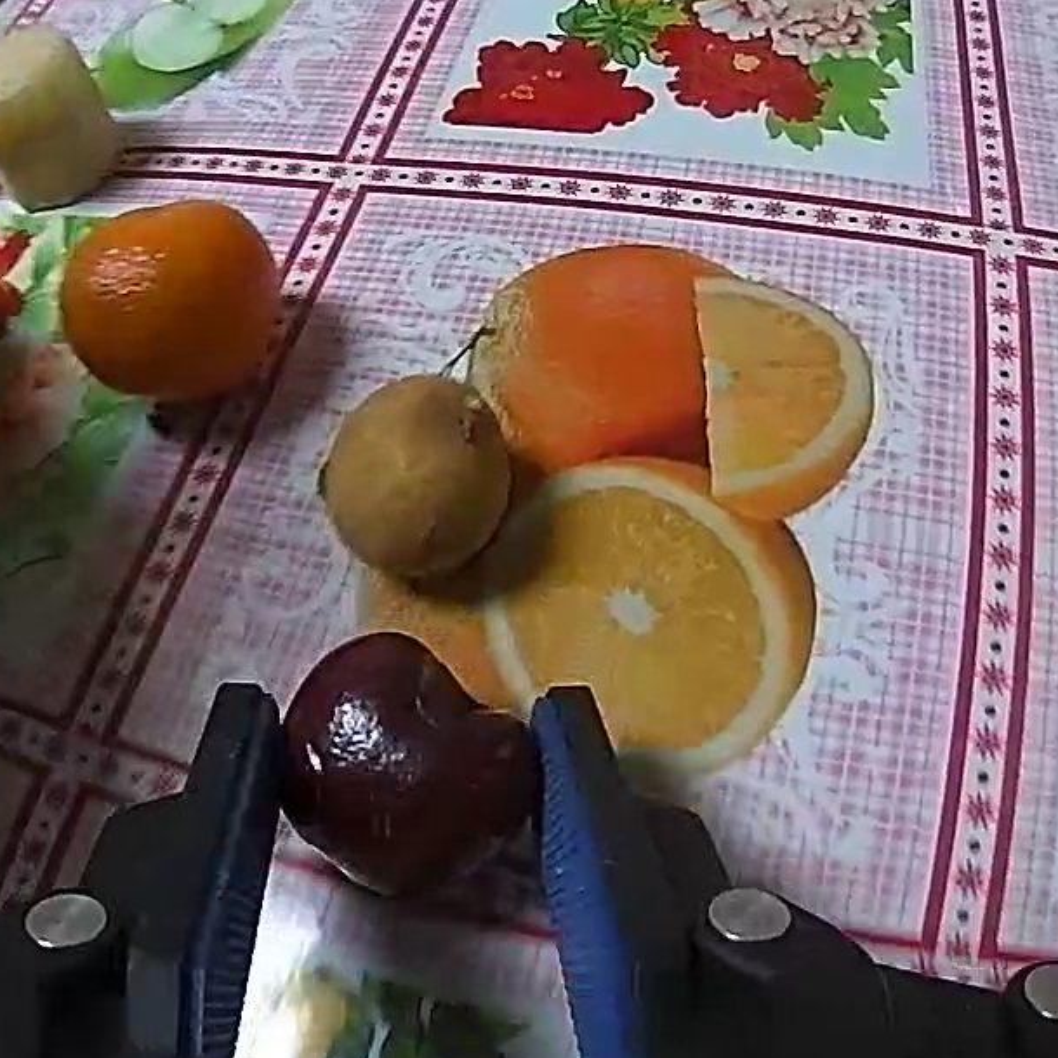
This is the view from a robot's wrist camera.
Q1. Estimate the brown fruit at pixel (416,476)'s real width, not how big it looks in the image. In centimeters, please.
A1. 2.6 centimeters

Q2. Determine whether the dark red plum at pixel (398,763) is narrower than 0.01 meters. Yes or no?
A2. no

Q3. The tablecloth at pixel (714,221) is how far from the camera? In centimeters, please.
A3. 18.2 centimeters

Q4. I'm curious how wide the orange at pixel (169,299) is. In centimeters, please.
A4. 3.7 centimeters

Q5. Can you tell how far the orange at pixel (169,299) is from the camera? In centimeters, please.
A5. 16.1 centimeters

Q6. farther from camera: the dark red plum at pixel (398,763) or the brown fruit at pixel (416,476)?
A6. the brown fruit

